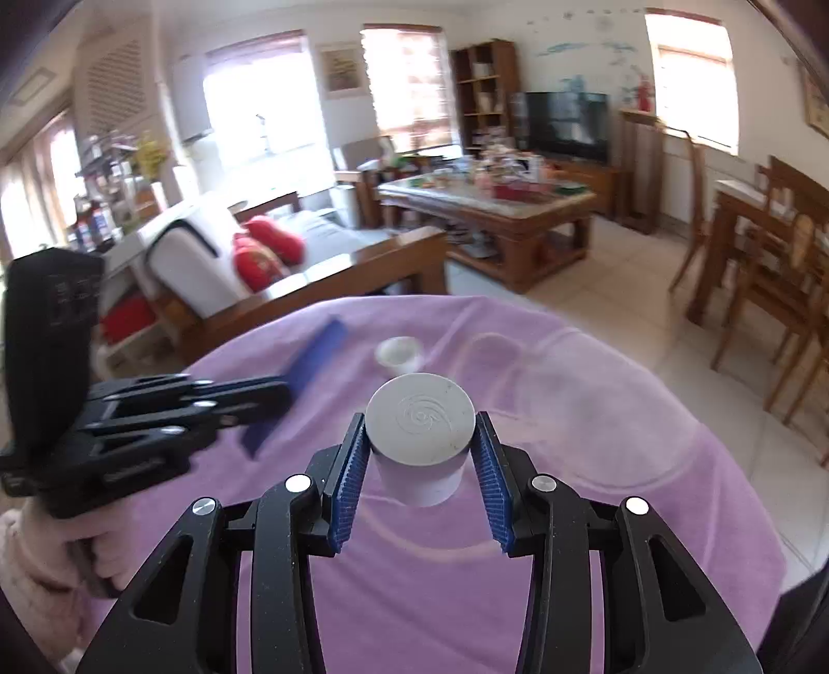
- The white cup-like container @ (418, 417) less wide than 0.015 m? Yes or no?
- no
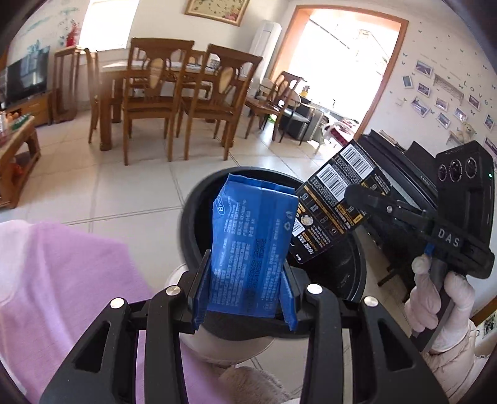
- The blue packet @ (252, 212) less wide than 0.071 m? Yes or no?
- yes
